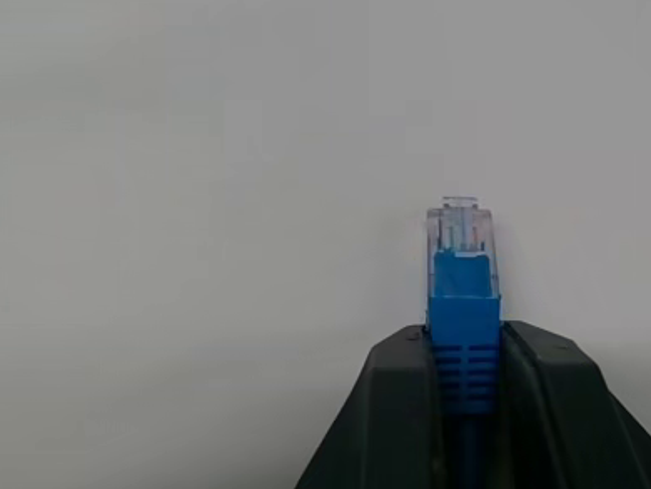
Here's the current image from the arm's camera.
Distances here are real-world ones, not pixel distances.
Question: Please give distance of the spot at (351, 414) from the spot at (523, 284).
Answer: The estimated distance from the spot at (523, 284) to the spot at (351, 414) is 4.9 cm.

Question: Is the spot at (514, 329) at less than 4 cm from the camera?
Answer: no

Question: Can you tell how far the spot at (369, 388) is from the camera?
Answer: Measured from the camera, the spot at (369, 388) is 7.4 cm away.

